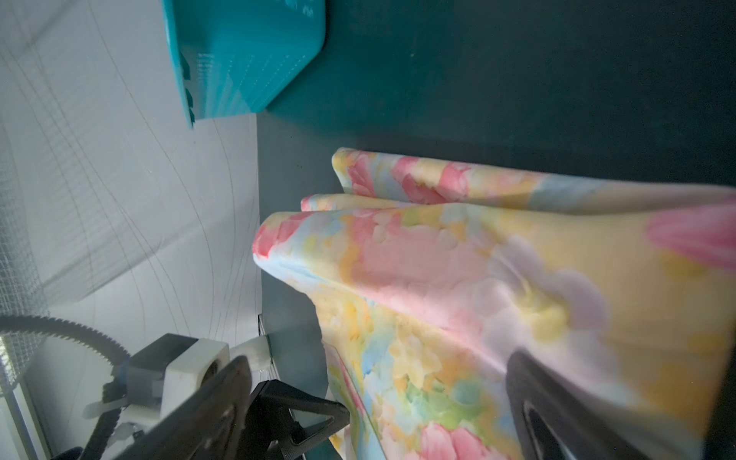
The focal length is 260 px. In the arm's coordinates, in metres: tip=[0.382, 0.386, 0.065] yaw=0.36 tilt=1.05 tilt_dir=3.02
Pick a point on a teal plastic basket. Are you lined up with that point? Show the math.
Teal plastic basket: pixel (241, 45)
Going straight down, the gripper lands at: (441, 343)
Gap right in the image ≈ -0.127 m
Gap up in the image ≈ 0.161 m
Image right, in the arm's axes = (cos(yaw), sin(yaw)) = (cos(0.36), sin(0.36)) = (0.936, 0.352)
Image up, in the arm's axes = (-sin(yaw), cos(yaw)) = (-0.352, 0.936)
Move = gap right × image right + gap up × image up = -0.127 × (0.936, 0.352) + 0.161 × (-0.352, 0.936) = (-0.176, 0.106) m
Goal = tip + move = (0.382, 0.386) + (-0.176, 0.106) = (0.206, 0.492) m
Length of the move = √((-0.176)² + 0.106²) = 0.205 m
Lined up (within 0.02 m)? 0.205 ≥ 0.02, so no
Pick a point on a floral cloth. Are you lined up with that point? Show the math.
Floral cloth: pixel (450, 265)
Going straight down, the gripper lands at: (441, 343)
Gap right in the image ≈ 0.012 m
Gap up in the image ≈ 0.035 m
Image right, in the arm's axes = (cos(yaw), sin(yaw)) = (cos(0.36), sin(0.36)) = (0.936, 0.352)
Image up, in the arm's axes = (-sin(yaw), cos(yaw)) = (-0.352, 0.936)
Move = gap right × image right + gap up × image up = 0.012 × (0.936, 0.352) + 0.035 × (-0.352, 0.936) = (-0.001, 0.037) m
Goal = tip + move = (0.382, 0.386) + (-0.001, 0.037) = (0.381, 0.423) m
Length of the move = √((-0.001)² + 0.037²) = 0.037 m
Lined up (within 0.02 m)? 0.037 ≥ 0.02, so no
